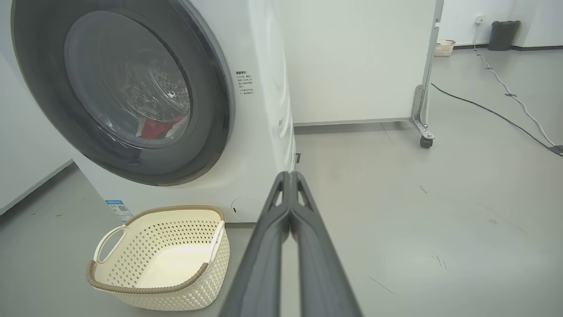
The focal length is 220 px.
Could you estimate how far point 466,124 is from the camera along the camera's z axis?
1.079 metres

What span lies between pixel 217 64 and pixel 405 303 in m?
0.617

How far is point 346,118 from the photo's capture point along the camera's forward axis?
3.508 feet

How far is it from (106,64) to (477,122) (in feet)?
4.923

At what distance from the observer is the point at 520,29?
2072 mm

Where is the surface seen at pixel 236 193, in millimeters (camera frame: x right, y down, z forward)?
(-124, 53, 605)

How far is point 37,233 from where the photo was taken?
814 millimetres

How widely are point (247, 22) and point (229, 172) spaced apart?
1.074 ft

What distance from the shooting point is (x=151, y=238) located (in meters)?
0.622

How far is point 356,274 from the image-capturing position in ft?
1.765

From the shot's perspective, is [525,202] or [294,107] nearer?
[525,202]

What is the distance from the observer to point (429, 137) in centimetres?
91.4

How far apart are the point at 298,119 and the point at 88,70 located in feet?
2.627

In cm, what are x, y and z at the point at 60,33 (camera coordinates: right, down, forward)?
(-44.5, -28.3, 42.0)

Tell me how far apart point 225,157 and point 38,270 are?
73.9 cm

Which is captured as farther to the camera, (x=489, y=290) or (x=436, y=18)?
(x=436, y=18)

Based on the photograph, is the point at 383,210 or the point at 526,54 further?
the point at 526,54

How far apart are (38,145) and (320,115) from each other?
54.10 inches

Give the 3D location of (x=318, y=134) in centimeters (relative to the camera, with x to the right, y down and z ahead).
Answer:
(19.5, -21.1, 117.5)

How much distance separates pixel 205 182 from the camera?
23.17 inches

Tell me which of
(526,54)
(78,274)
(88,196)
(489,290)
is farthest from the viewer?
(526,54)

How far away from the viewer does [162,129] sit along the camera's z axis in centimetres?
56.8

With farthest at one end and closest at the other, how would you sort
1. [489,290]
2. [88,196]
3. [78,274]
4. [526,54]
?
[526,54] > [88,196] > [78,274] > [489,290]
